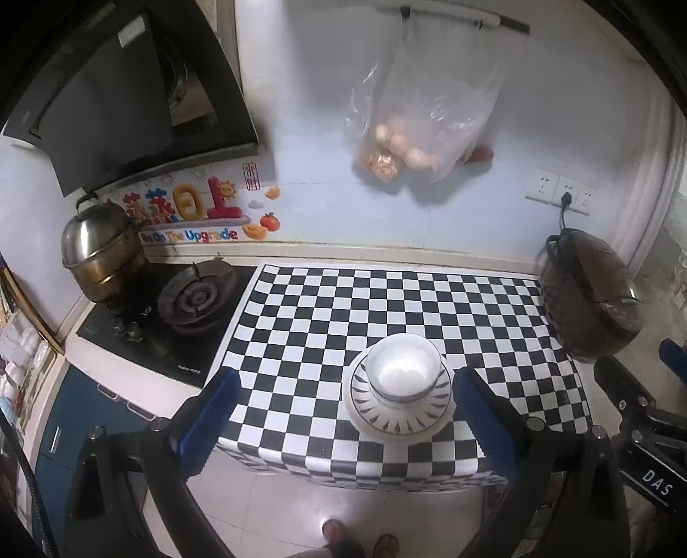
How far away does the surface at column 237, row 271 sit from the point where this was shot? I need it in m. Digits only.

0.745

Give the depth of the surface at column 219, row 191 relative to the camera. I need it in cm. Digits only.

66.7

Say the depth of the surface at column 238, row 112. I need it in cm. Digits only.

41.1

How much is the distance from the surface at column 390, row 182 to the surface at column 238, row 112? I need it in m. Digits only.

0.394

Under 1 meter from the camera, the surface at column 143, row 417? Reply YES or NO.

YES

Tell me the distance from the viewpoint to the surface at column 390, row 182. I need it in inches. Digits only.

23.7

